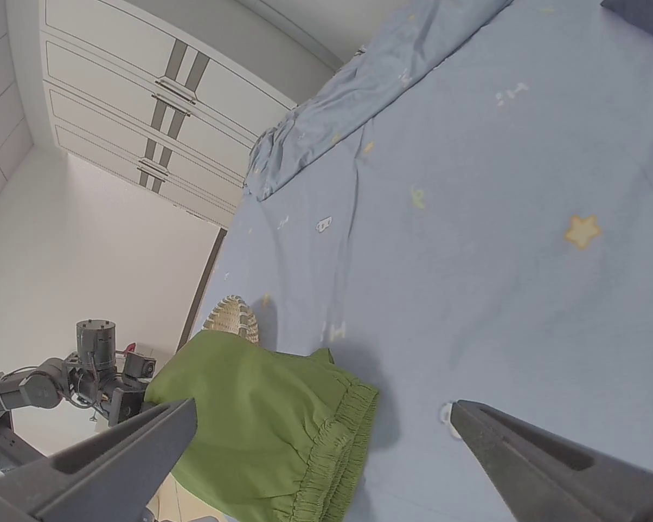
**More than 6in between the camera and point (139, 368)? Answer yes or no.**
yes

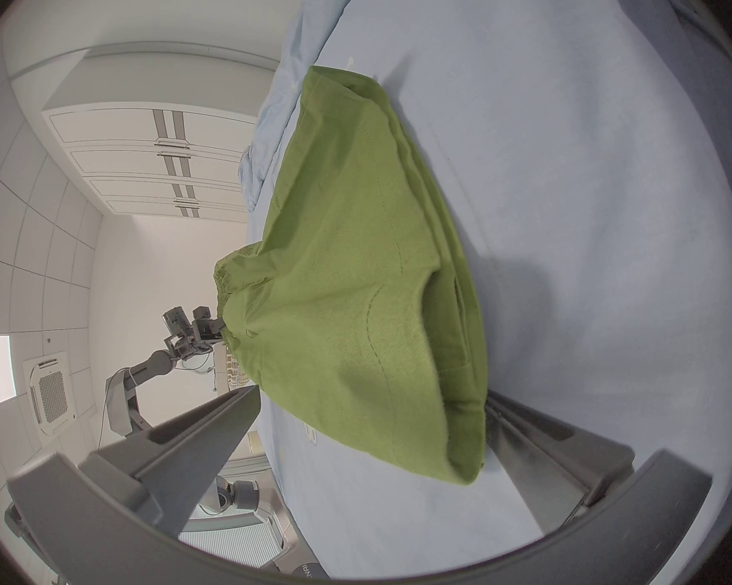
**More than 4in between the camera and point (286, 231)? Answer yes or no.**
yes

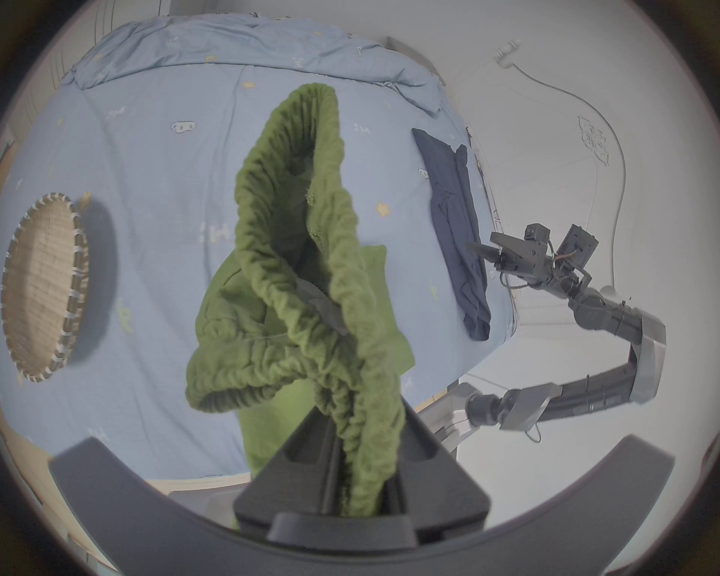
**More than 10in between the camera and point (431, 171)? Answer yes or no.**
yes

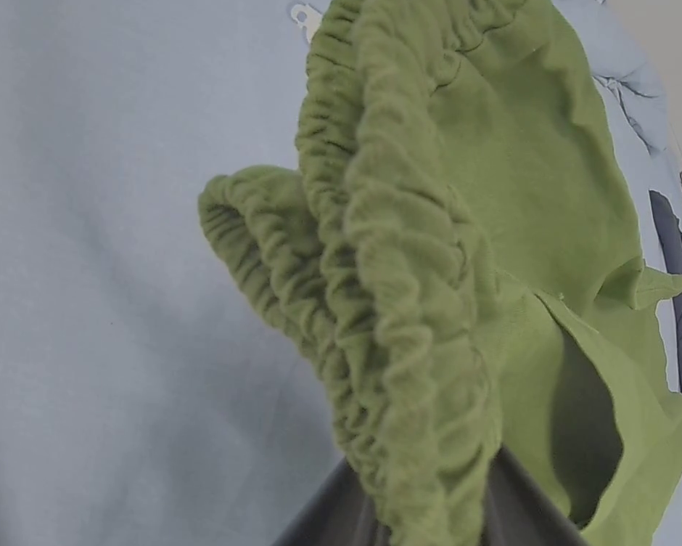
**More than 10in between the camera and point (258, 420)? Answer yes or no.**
no

